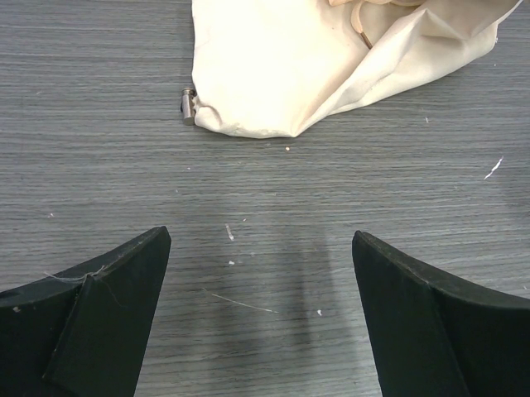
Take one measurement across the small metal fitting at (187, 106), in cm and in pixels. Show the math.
Physical size: about 2.4 cm
Edges: (187, 88), (187, 125)
Size in pixels = 125 - 88 = 37 px
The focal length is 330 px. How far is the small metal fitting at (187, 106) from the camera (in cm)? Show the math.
Distance from the camera = focal length * physical size / size in pixels = 330 * 2.4 / 37 = 21.4 cm
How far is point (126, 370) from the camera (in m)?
0.105
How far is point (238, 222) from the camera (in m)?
0.189
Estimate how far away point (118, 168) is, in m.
0.193
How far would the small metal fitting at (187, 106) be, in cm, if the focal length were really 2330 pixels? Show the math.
Distance from the camera = focal length * physical size / size in pixels = 2330 * 2.4 / 37 = 151.1 cm
